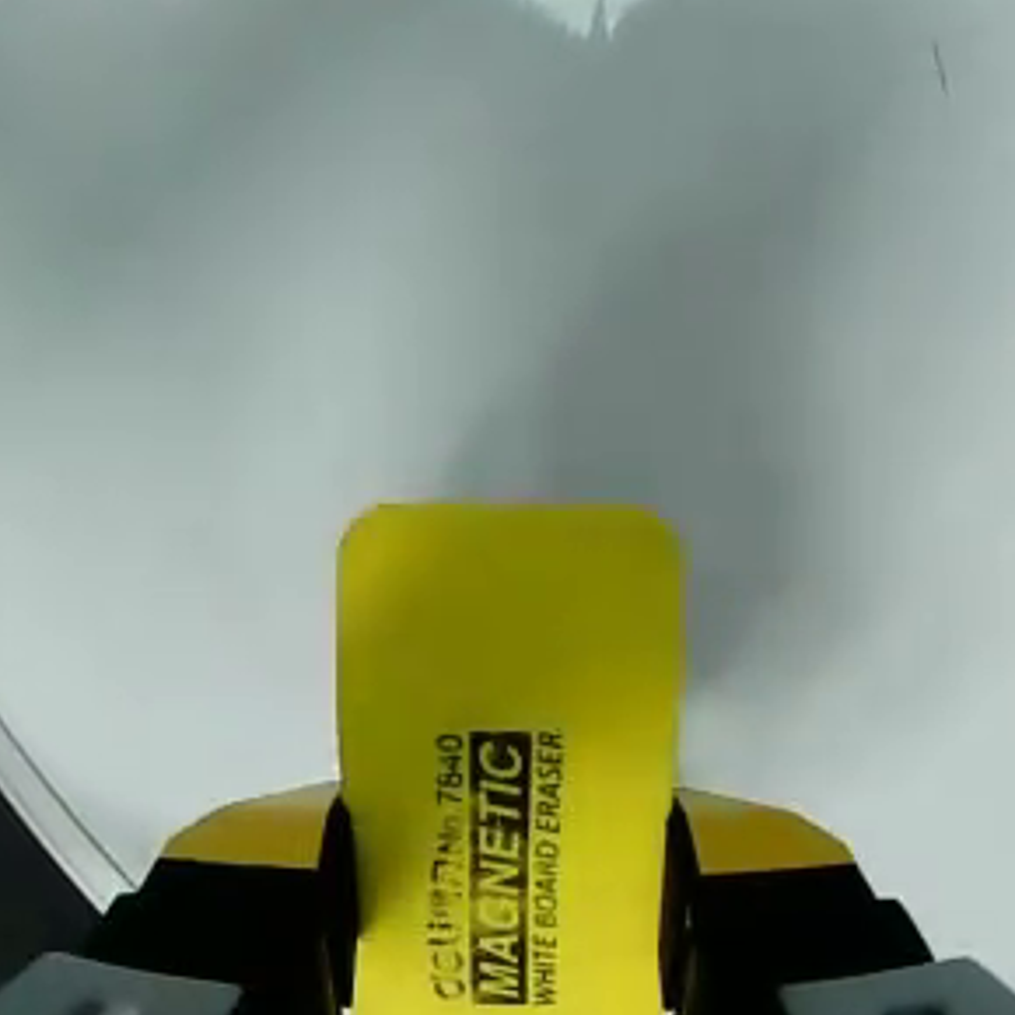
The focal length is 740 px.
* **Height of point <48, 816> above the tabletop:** 0 mm
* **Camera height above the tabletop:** 163 mm
